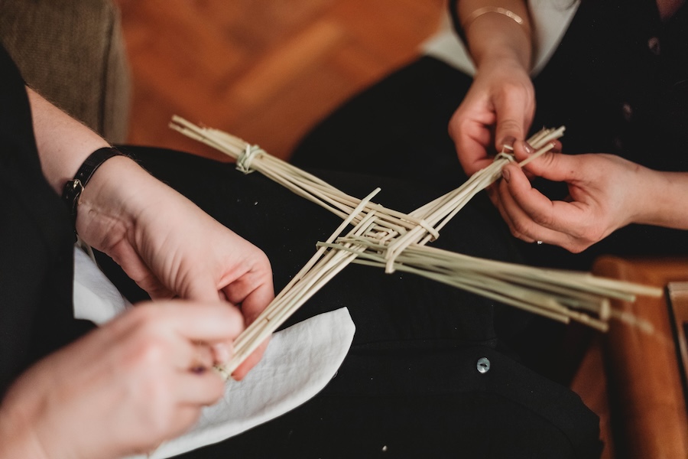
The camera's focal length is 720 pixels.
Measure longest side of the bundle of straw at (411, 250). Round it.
0.36 meters
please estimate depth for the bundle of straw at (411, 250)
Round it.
0.49 meters
